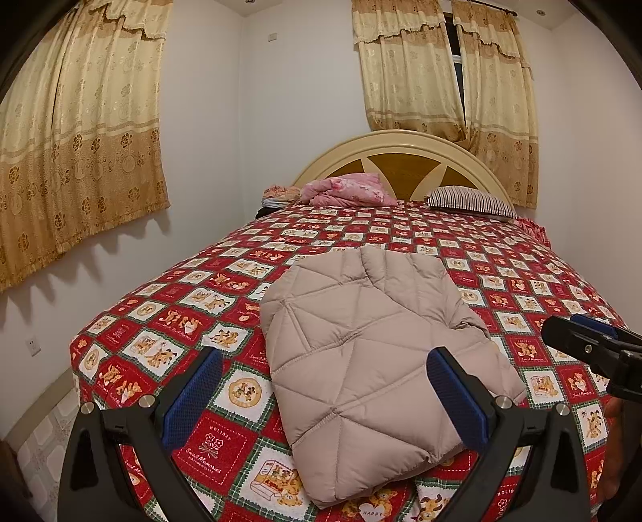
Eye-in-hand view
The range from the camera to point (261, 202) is 191.2 cm.
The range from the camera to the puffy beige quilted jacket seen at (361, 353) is 24.2 cm.
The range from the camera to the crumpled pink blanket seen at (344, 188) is 140.0 cm.
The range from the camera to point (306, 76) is 153.2 cm.
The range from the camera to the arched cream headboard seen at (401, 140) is 153.0 cm.
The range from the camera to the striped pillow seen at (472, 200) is 126.4 cm.
